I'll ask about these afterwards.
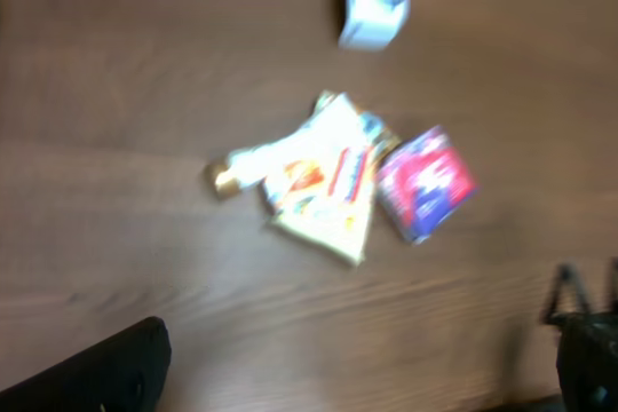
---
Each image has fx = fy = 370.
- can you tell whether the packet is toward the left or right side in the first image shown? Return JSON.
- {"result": "right"}
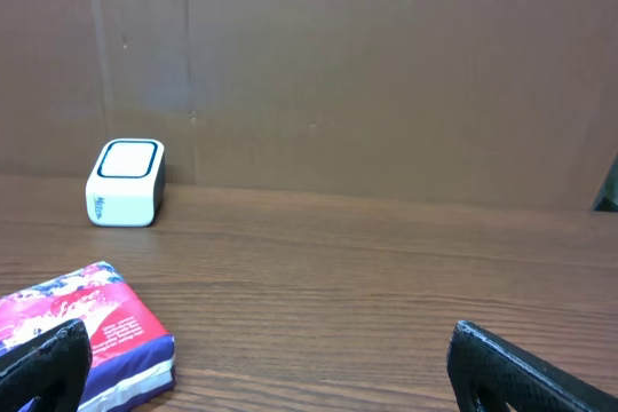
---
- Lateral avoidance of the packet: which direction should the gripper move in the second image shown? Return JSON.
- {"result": "right"}
